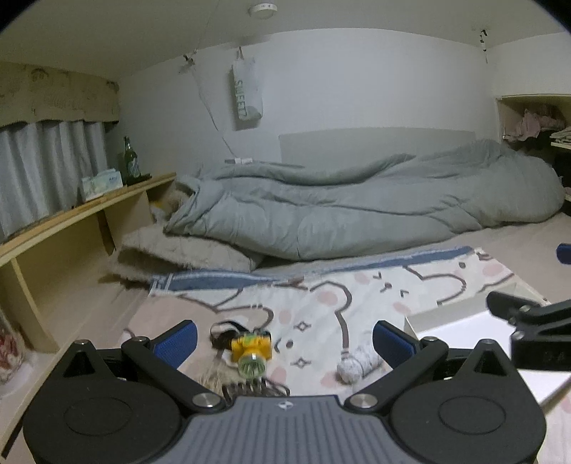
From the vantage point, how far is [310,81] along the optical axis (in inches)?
42.96

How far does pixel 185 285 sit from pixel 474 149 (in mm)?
1417

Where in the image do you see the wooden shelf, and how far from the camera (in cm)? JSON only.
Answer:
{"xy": [88, 211], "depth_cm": 62.2}

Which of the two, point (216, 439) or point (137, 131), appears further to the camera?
point (137, 131)

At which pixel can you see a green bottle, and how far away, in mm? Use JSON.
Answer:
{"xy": [129, 162], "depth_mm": 1104}

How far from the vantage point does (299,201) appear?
3.053ft

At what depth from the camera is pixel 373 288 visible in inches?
23.31

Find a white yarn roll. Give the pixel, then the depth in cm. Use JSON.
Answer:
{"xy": [357, 364], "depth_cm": 37.5}

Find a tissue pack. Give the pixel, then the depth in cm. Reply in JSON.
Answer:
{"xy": [102, 180], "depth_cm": 83.2}

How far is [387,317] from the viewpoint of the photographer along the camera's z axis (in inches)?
20.19

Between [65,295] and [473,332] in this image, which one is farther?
[65,295]

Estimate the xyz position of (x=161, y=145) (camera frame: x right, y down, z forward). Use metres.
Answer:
(-0.649, -0.604, 1.199)

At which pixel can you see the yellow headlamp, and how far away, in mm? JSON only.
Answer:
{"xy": [252, 352], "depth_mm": 444}

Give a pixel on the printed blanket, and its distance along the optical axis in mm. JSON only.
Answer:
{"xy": [321, 303], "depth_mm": 581}

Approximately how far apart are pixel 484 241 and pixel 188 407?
996 mm

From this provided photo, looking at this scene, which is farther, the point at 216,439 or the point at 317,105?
the point at 317,105

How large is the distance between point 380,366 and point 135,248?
70.9cm

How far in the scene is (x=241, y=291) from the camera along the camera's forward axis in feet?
2.201

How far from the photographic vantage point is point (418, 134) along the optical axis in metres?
1.172

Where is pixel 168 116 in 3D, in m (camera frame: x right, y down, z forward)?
(-0.601, -0.745, 1.139)

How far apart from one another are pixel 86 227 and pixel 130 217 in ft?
0.669

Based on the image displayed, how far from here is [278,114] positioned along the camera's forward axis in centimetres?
116.5

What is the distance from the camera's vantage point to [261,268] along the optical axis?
86.4 cm
